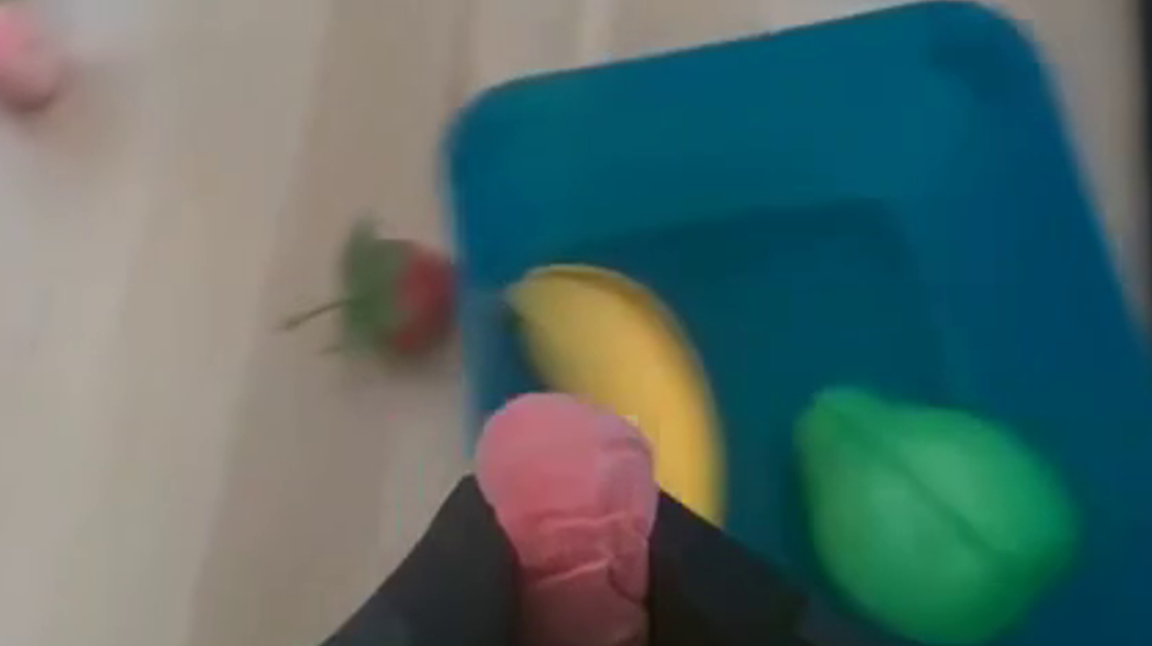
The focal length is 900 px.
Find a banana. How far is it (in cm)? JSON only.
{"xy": [606, 342], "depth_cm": 21.3}
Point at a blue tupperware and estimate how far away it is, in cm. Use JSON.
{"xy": [812, 174], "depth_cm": 23.7}
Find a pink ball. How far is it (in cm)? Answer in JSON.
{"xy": [562, 454], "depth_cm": 9.4}
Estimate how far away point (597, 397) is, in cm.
21.0
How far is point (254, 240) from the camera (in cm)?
27.6
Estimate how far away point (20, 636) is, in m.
0.255
